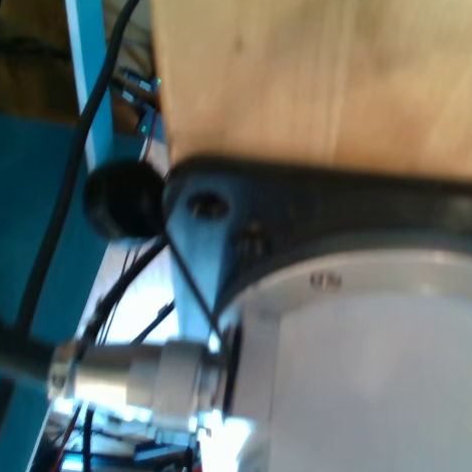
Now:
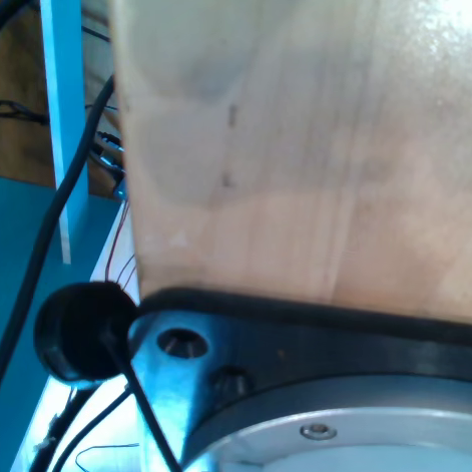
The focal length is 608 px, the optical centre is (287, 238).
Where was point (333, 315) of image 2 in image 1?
[336, 173]
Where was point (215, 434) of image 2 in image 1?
[239, 285]
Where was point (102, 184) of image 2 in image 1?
[126, 121]
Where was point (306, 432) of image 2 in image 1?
[315, 281]
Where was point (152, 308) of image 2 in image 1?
[182, 171]
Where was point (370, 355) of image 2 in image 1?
[369, 207]
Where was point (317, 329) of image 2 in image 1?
[322, 184]
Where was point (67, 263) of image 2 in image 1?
hidden
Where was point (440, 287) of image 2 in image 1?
[427, 141]
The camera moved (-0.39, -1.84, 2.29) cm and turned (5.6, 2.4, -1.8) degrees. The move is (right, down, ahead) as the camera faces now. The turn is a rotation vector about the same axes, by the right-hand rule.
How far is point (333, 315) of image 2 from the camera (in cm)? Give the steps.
In image 1: (336, 173)
Lens distortion: small
Corrected for the turn = (336, 173) rotated by (-5.6, -2.4, 1.8) degrees = (311, 234)
Parallax in y = 234 − 315 = -81 px
Pixels from centre = 234 − 238 = -4 px
Depth = (focal length × move down − pixels from centre × move ahead) / parallax = (608 × (-1.84) − (-4) × 2.29) / (-81) = (-1118.72 − (-9.16)) / (-81) = -1109.56 / (-81) = 13.7 cm
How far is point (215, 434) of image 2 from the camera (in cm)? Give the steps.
In image 1: (239, 285)
Lens distortion: small
Corrected for the turn = (239, 285) rotated by (-5.6, -2.4, 1.8) degrees = (210, 344)
Parallax in y = 344 − 434 = -90 px
Pixels from centre = 344 − 238 = 106 px
Depth = (focal length × move down − pixels from centre × move ahead) / parallax = (608 × (-1.84) − 106 × 2.29) / (-90) = (-1118.72 − 242.74) / (-90) = -1361.46 / (-90) = 15.1 cm
